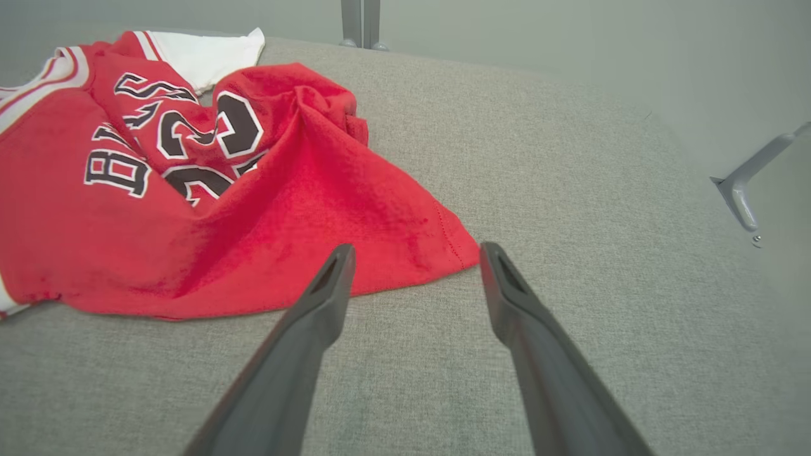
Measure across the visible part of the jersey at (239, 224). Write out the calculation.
Real span ≈ 16.0 cm
Endpoints: (239, 68), (239, 314)
Apparent span = 314 − 68 = 246 px
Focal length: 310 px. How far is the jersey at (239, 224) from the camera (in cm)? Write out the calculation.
Depth = focal length × real span / apparent span = 310 × 16.0 / 246 = 20.2 cm
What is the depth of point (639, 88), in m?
0.664
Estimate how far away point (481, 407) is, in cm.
17.9
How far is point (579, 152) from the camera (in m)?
0.305
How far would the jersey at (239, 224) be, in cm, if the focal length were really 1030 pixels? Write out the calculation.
Depth = focal length × real span / apparent span = 1030 × 16.0 / 246 = 67.0 cm
